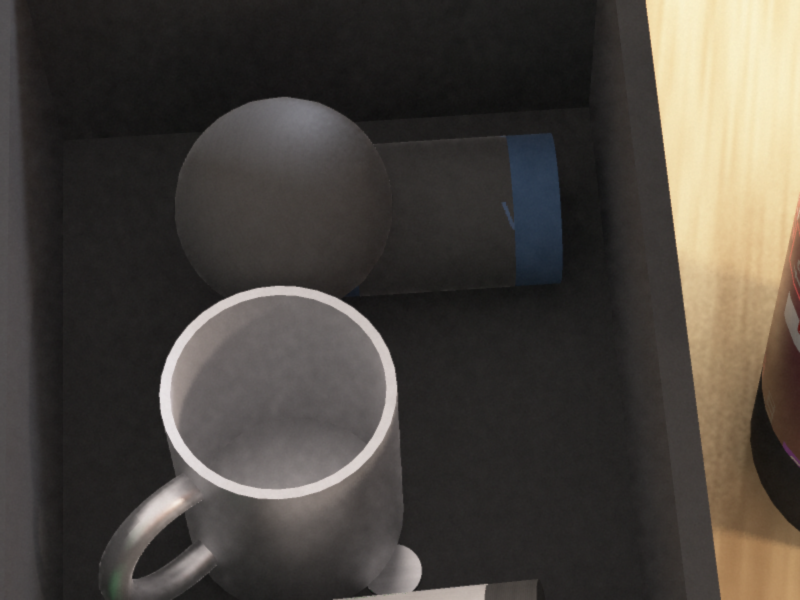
Q1. For this image, determine the depth of the ball at (283, 200).
A1. Roughly 30.8 in.

Q2. What's the 3D distance the mug at (272, 427) to the ball at (283, 200)?
A2. Roughly 4.1 in.

Q3. What distance separates the mug at (272, 427) from the camera?
A3. Roughly 33.7 in.

Q4. I want to know how far the spot at (512, 61) is from the spot at (344, 321).
A4. Roughly 5.7 in.

